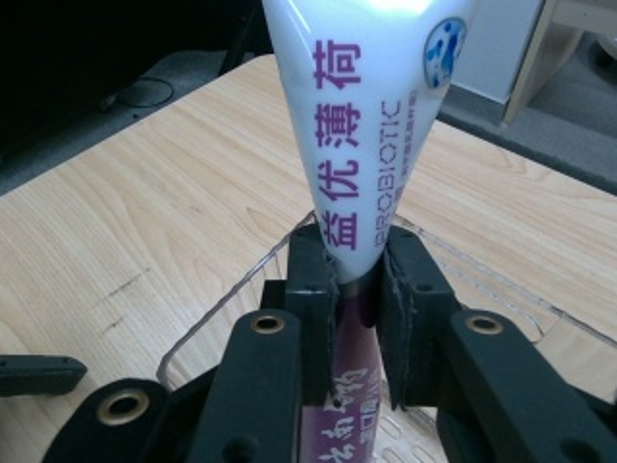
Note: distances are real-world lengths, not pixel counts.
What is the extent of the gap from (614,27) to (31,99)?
157.0cm

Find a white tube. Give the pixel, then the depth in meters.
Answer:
(369, 126), 0.071 meters

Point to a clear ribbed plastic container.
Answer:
(224, 311)

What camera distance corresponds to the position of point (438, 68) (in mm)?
67

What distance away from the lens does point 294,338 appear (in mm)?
67

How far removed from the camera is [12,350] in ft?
0.80

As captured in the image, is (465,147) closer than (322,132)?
No

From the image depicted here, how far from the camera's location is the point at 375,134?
0.07m

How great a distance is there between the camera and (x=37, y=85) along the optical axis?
3.980 feet

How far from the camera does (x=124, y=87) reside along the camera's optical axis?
55.91 inches

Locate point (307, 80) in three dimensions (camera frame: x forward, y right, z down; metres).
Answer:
(0.068, 0.000, -0.025)

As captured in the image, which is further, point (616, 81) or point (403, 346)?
point (616, 81)

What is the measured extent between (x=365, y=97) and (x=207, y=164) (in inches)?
11.47

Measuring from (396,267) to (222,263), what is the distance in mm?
205

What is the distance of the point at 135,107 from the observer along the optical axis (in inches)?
59.51

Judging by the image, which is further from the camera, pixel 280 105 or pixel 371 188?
pixel 280 105

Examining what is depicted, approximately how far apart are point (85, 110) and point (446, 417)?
1.55m

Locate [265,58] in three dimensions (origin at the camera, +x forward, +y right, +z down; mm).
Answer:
(451, -47, -186)

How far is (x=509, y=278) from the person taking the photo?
263 millimetres
